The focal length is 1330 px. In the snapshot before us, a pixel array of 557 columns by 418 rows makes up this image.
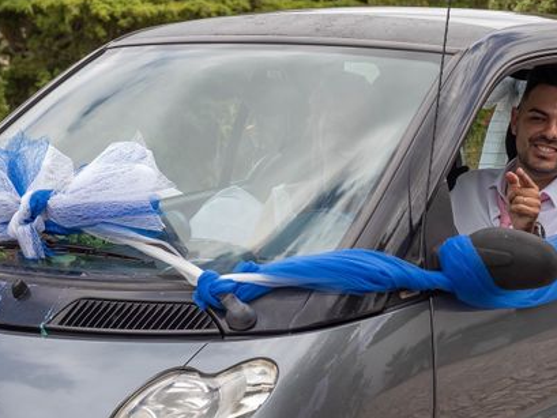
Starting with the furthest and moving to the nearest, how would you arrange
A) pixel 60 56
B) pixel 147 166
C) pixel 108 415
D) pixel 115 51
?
1. pixel 60 56
2. pixel 115 51
3. pixel 147 166
4. pixel 108 415

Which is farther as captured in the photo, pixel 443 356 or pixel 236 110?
pixel 236 110

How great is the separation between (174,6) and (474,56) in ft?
52.8

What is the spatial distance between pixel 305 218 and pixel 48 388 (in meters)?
0.70

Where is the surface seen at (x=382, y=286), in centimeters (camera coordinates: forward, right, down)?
(267, 21, 16)

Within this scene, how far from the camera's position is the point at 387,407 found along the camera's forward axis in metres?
2.65

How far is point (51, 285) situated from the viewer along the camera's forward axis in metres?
2.82

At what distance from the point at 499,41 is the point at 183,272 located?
3.40 ft

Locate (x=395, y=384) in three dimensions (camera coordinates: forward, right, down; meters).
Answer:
(2.67, 0.24, 0.35)

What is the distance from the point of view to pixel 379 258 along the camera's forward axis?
270 centimetres

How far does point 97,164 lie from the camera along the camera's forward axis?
9.85 feet

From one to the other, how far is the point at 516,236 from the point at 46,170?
1.08m

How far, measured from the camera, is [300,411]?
2.51 metres

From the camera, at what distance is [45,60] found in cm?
2046

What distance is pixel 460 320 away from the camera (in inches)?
112

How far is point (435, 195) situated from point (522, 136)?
1.17m

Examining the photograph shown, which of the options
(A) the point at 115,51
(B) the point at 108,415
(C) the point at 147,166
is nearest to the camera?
(B) the point at 108,415

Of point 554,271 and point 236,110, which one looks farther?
point 236,110

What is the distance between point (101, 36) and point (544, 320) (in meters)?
17.2

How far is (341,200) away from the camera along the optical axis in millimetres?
2925

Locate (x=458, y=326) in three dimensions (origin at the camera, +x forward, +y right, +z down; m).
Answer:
(2.83, 0.38, 0.25)

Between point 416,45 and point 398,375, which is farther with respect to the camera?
point 416,45

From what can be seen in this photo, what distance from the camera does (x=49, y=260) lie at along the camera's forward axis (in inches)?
117
